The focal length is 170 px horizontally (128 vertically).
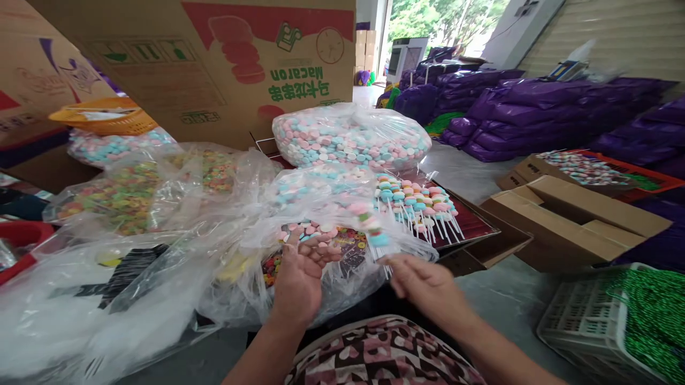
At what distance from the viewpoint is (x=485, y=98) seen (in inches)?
59.41

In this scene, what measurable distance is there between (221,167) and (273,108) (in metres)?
0.341

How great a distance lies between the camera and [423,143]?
0.523 metres

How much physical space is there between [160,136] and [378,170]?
73.8 centimetres

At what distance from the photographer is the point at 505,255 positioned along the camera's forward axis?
601mm

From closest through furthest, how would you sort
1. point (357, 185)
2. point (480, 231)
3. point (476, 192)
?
point (357, 185) < point (480, 231) < point (476, 192)

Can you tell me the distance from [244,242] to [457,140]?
2.190 meters

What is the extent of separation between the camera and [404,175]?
1.679ft

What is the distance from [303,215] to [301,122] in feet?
1.105

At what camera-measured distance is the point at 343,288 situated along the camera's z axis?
307 millimetres

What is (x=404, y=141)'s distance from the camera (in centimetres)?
48.9

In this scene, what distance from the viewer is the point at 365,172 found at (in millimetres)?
454

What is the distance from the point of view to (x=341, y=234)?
0.396 m

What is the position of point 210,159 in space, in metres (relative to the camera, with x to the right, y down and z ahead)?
(-0.421, -0.142, 0.542)

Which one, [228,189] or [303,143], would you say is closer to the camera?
[303,143]

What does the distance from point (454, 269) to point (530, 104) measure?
1.680 metres

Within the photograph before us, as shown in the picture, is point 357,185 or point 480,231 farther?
point 480,231

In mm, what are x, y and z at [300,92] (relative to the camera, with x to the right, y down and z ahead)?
(-142, -479, 602)

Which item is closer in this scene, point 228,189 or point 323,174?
point 323,174

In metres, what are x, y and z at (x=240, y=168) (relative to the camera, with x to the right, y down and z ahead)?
(-0.301, -0.098, 0.506)

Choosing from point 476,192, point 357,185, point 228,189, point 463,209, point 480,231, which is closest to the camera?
point 357,185

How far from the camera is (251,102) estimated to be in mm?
546

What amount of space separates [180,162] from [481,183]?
1.930 meters
